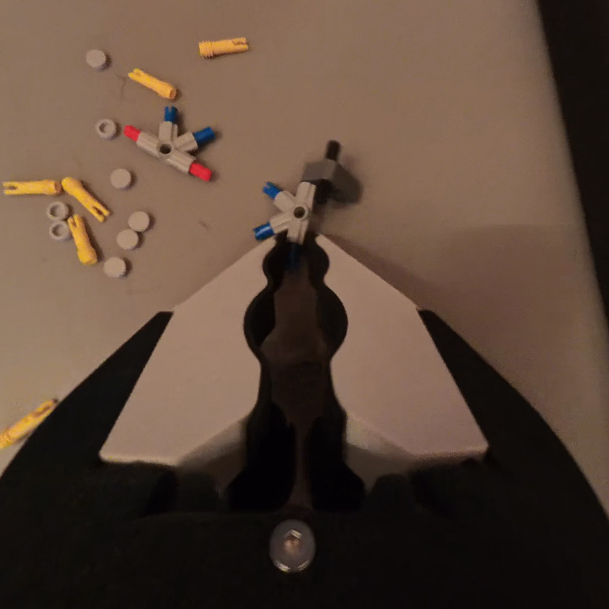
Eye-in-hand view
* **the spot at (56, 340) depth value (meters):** 0.144
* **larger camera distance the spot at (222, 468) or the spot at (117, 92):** spot at (117, 92)
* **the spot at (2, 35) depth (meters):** 0.155
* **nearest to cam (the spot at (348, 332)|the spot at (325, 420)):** spot at (348, 332)
